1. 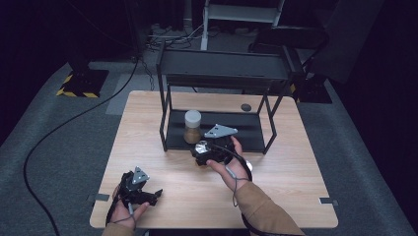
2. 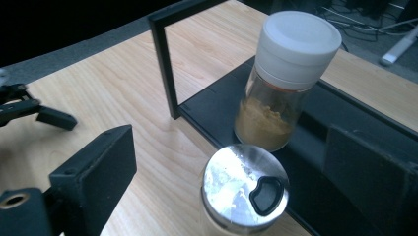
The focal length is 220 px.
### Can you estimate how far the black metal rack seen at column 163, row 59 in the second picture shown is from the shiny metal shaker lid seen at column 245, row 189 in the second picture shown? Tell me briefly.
Estimated: 14.6 cm.

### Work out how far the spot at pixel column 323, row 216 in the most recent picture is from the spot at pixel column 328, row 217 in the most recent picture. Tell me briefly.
About 0.5 cm apart.

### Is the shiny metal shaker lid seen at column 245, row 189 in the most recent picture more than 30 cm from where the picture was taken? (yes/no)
No

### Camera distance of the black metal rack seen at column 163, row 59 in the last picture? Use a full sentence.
The camera is 21.1 cm from the black metal rack seen at column 163, row 59 in the last picture.

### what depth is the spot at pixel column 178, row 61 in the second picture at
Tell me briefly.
The depth is 36.6 cm.

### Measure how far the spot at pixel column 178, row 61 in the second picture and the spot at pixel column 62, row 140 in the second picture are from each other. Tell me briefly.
My estimate is 20.8 cm.

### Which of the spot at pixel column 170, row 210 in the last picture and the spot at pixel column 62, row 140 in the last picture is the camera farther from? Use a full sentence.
My answer is the spot at pixel column 62, row 140 in the last picture.

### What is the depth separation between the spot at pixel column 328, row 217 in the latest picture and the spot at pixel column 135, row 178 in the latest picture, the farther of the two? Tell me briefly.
The gap is 3.1 cm.

